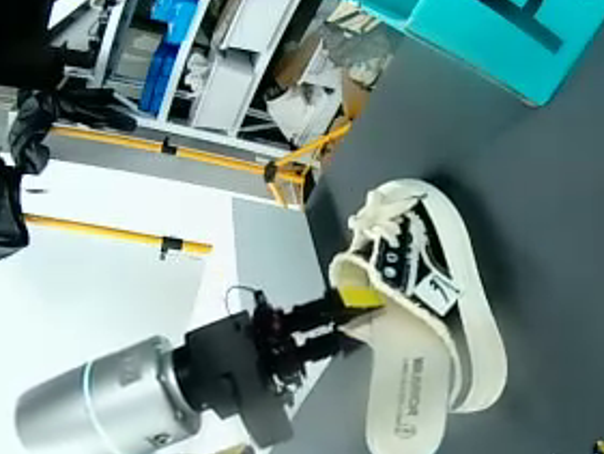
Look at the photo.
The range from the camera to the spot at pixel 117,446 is 347 mm.
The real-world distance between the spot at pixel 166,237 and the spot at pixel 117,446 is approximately 1375 mm.
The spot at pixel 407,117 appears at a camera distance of 567 mm.
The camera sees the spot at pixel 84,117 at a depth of 2004 mm.
